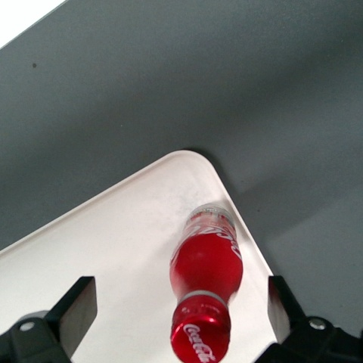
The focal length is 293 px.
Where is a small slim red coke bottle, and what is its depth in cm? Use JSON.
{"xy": [206, 295], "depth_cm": 14.4}
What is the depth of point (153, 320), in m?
0.317
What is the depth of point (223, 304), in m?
0.142
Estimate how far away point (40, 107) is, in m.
0.297
